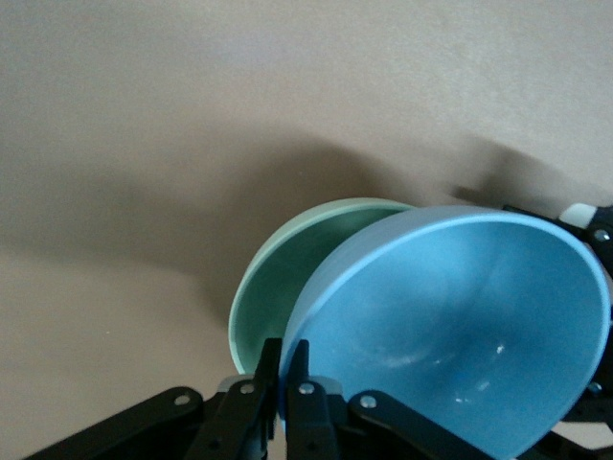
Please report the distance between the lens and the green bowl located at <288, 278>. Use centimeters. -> 21.1 centimeters
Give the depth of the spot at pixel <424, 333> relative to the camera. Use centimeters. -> 19.4 centimeters
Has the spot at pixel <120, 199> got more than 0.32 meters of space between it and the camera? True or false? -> false
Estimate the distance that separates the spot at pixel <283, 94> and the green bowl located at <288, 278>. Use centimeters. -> 9.8 centimeters
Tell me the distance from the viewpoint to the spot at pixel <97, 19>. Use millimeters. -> 166 millimeters
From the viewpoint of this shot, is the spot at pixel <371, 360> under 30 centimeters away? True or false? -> true
